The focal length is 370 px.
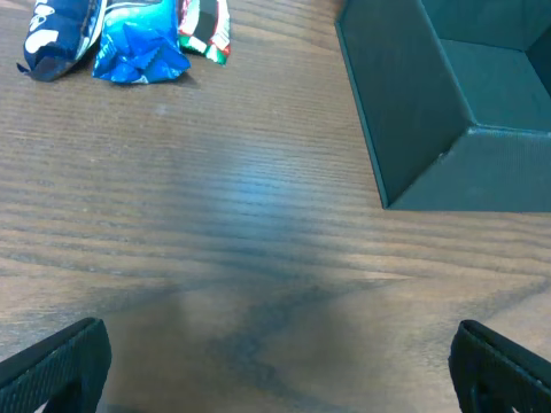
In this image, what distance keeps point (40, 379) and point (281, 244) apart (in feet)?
0.466

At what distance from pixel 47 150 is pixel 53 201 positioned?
0.104ft

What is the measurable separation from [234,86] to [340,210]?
0.110 m

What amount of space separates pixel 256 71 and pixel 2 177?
0.167 m

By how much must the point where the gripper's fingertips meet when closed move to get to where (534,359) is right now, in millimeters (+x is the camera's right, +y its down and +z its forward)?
(50, -4, -24)

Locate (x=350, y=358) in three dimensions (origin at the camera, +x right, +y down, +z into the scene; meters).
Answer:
(0.037, 0.075, 0.182)

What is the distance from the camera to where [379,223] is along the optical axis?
0.738 ft

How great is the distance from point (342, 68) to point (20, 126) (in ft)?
0.715

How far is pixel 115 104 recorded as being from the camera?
223mm

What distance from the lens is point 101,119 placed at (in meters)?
0.216

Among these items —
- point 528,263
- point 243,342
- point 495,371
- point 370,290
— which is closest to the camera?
point 495,371

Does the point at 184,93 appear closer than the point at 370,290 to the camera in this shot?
No

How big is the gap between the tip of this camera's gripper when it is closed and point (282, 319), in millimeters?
92

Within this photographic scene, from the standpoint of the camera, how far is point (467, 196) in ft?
0.744

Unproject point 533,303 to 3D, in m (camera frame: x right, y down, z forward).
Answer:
(0.155, 0.058, 0.222)

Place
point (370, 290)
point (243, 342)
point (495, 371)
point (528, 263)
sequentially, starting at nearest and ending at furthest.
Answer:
point (495, 371), point (243, 342), point (370, 290), point (528, 263)

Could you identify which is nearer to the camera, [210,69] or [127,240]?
[127,240]

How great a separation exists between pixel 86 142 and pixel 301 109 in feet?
0.445

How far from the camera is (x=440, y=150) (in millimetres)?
189

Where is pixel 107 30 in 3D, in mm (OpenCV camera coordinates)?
(-90, -95, 199)

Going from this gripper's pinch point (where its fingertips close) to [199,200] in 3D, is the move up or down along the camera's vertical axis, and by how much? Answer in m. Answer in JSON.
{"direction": "up", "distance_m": 0.037}

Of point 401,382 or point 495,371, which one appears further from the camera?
point 401,382

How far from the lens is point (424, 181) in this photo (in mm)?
207

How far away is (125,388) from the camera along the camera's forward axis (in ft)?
0.510

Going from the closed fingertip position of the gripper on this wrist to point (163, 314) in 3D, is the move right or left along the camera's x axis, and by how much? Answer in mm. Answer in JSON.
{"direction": "left", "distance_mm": 51}

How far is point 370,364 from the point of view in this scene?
183 mm

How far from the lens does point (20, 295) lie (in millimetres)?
163
